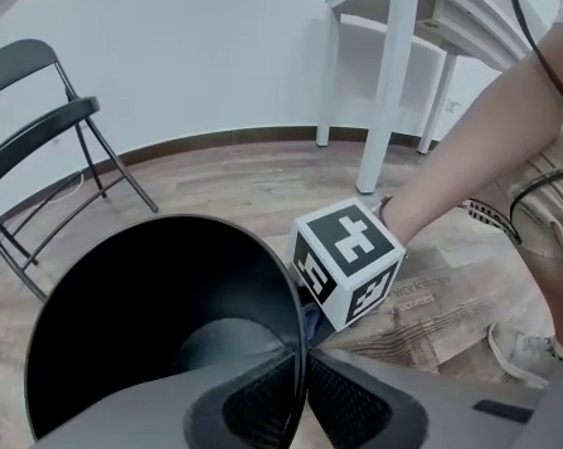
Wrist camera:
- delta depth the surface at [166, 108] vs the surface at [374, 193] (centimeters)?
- 25.4cm
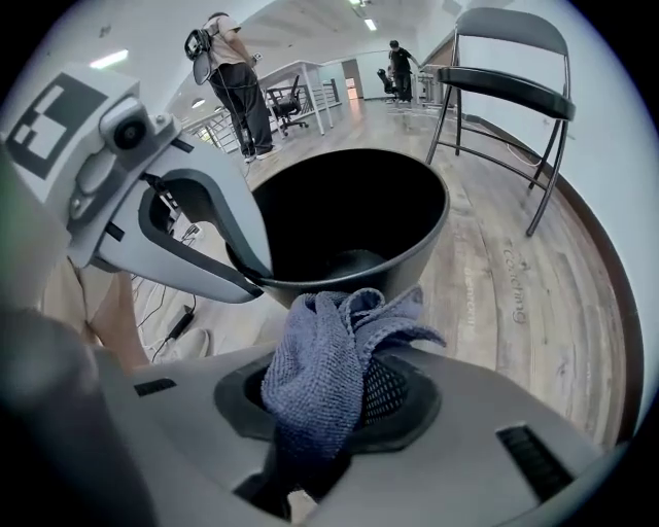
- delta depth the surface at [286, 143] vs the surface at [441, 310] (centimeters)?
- 129.5cm
